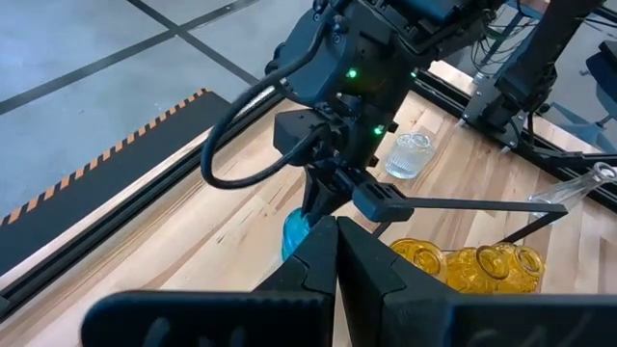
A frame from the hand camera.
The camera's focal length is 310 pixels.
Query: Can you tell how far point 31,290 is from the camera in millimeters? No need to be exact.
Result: 339 millimetres
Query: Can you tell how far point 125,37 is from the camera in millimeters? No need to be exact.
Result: 1908 millimetres
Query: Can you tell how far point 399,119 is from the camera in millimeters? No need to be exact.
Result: 651 millimetres
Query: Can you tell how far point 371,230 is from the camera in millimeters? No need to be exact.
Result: 487 millimetres
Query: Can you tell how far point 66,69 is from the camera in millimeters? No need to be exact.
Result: 1656 millimetres
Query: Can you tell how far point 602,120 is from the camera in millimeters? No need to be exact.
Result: 2171 millimetres
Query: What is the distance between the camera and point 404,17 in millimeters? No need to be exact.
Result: 247 millimetres
